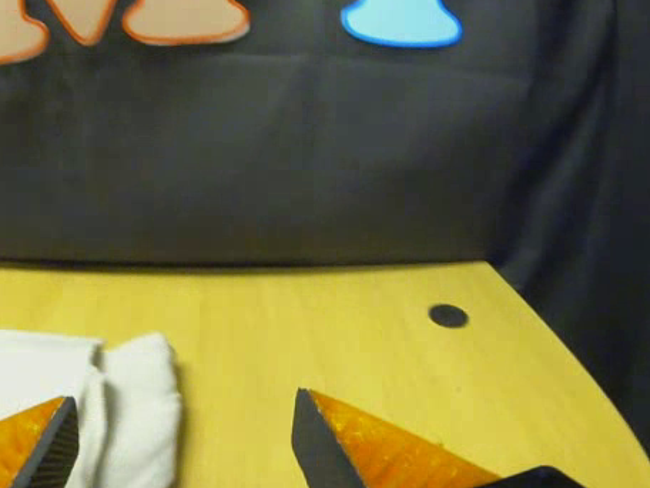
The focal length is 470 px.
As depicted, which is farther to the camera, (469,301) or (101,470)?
(469,301)

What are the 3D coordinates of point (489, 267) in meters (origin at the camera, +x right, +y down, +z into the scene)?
(0.259, 0.043, 0.676)

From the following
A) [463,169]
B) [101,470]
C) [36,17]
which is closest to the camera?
[101,470]

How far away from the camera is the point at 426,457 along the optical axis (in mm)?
112

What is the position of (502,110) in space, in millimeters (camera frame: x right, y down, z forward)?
(251, -190, 561)

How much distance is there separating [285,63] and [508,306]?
0.444 m

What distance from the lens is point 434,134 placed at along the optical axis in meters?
0.555

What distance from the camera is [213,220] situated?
548mm

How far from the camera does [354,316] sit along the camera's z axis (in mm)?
533

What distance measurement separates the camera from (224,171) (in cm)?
51.6

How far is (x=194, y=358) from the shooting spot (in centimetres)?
43.1

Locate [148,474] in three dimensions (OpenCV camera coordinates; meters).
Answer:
(-0.109, 0.188, 0.267)

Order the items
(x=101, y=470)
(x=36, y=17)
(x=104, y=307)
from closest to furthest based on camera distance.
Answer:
(x=101, y=470) < (x=36, y=17) < (x=104, y=307)

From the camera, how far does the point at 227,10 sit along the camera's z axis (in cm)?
41.6

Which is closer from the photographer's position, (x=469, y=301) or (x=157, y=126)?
(x=157, y=126)

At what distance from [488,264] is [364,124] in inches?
12.85

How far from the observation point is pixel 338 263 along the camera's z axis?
63.4 cm

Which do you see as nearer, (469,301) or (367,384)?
(367,384)

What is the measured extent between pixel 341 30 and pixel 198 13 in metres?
0.159

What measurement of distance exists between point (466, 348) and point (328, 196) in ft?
0.876

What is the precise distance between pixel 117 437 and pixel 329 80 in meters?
0.451

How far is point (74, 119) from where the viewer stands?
0.434 meters

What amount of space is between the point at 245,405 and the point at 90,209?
0.329 metres
